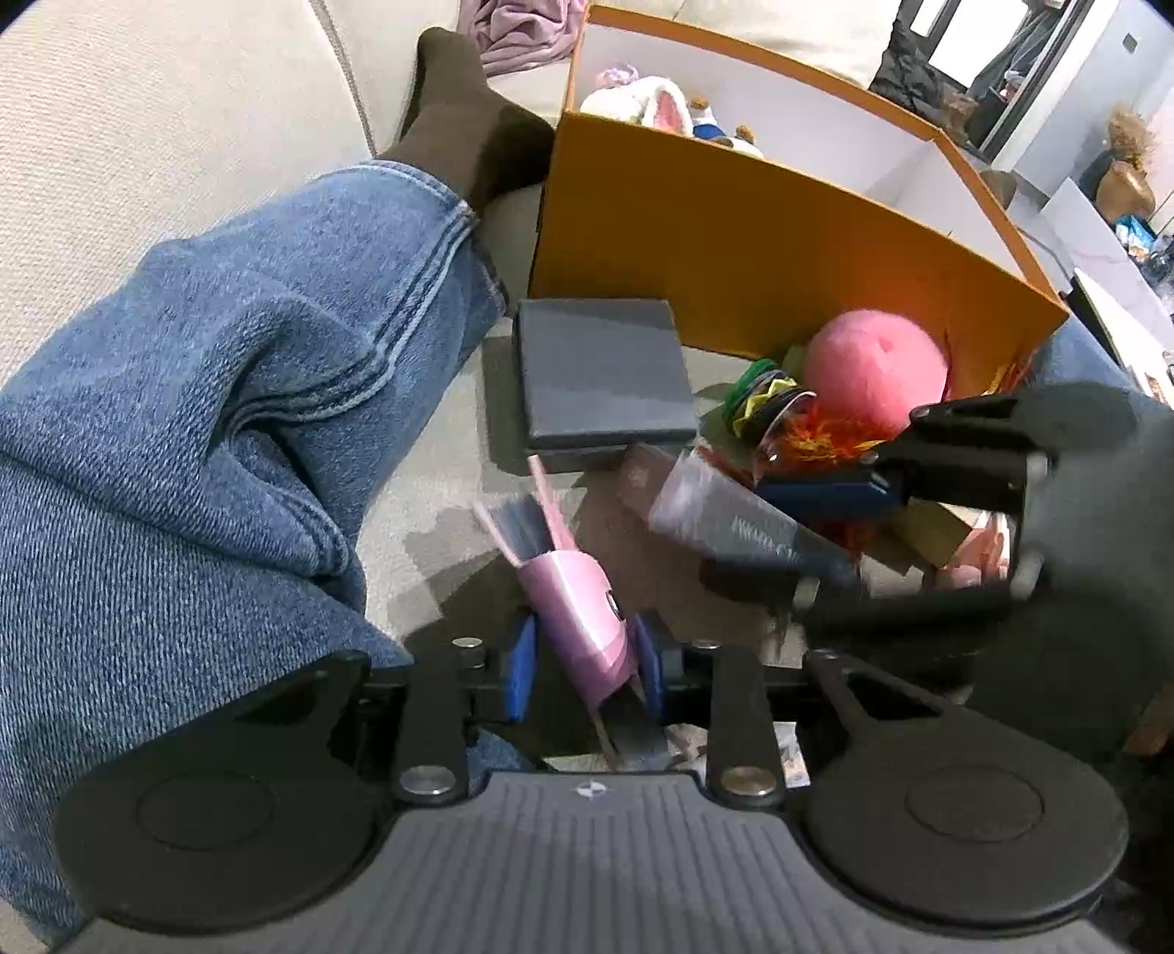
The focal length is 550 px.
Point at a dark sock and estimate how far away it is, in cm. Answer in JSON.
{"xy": [455, 111], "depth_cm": 30.4}
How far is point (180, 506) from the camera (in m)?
0.084
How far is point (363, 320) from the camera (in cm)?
16.1
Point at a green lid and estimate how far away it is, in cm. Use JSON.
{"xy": [742, 387], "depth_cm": 24.7}
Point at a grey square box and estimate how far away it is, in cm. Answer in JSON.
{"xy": [602, 375], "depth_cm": 22.5}
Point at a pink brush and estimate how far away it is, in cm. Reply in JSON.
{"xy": [580, 599], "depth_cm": 14.1}
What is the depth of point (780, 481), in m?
0.207
